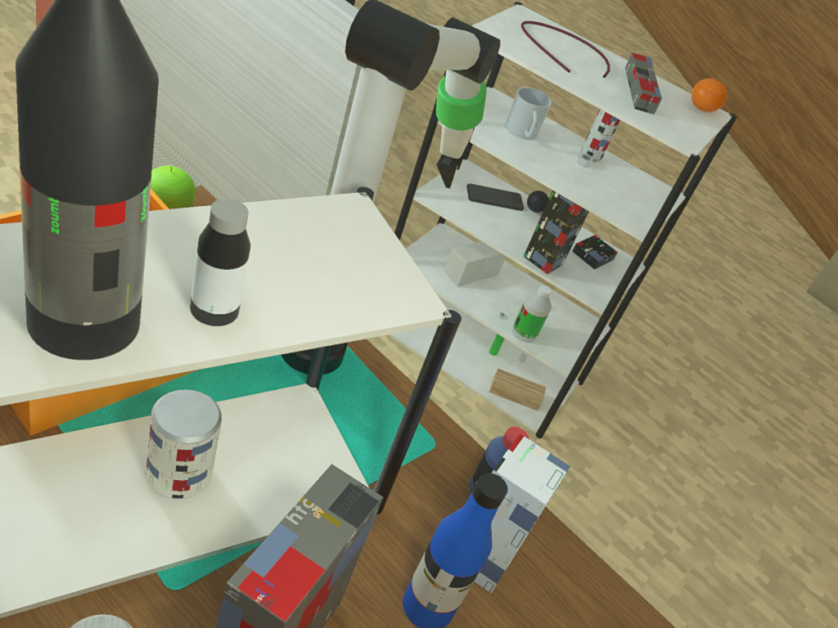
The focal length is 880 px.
The box at 304,558 or the point at 177,172, which one's closer?
=> The box at 304,558
Which is further into the scene, the can at 182,443 or the bottle at 221,264?
=> The can
Estimate, in the real 3D scene, the distance from the can at 182,443 to the box at 304,558.
=> ~23.3 centimeters
Find the difference in distance from the camera, the point at 317,398 versus the point at 350,320.
=> ~34.3 centimeters
Is the point at 655,311 nearer to the point the photo was taken from than the point at 52,414? Return a boolean.
=> False
Judging from the image, how far is the bottle at 221,264 from the point at 63,201?
=> ~15.0 centimeters
Please tell me the depth of the point at 751,534 as seen from the camera.
=> ~224.7 centimeters
Does the point at 63,201 sit beyond the 30 centimeters mark from the camera? Return a boolean.
=> True
